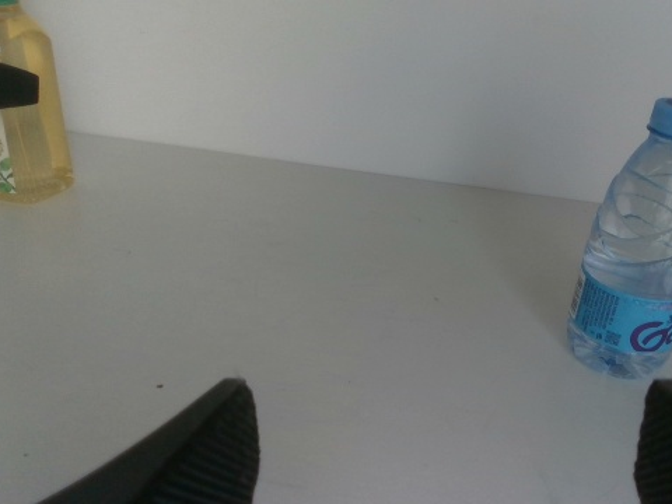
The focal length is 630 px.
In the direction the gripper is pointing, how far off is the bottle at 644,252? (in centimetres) 22.7 cm more.
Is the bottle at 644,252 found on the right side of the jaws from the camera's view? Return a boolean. True
